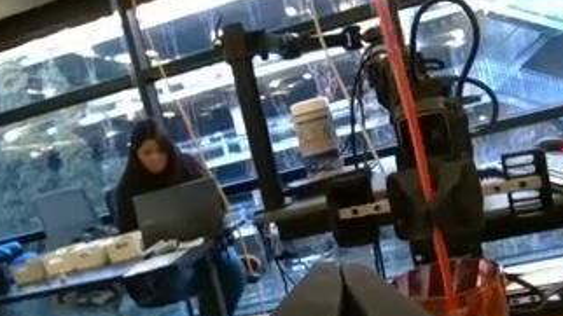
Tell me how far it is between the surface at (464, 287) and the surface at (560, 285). 31.6cm
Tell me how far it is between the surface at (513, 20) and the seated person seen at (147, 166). 201.1cm
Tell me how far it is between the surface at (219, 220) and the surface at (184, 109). 119.2cm
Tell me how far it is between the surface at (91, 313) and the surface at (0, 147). 117.7cm
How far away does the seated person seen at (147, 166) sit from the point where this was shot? 264.2cm
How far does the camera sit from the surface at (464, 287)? 43.8cm
